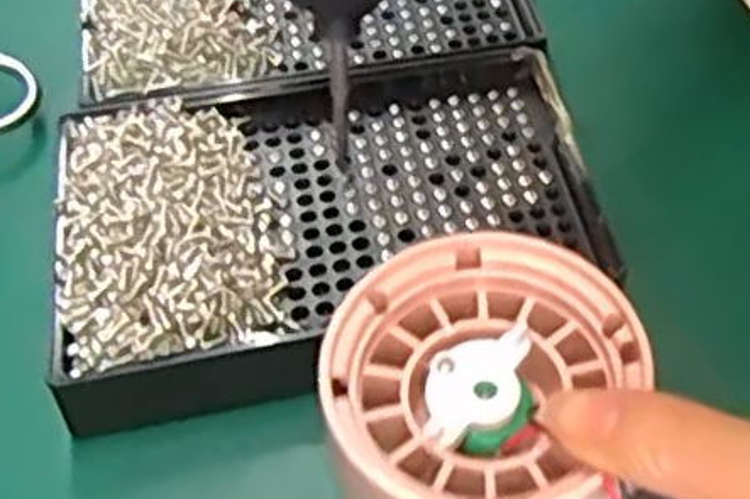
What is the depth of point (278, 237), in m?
0.27
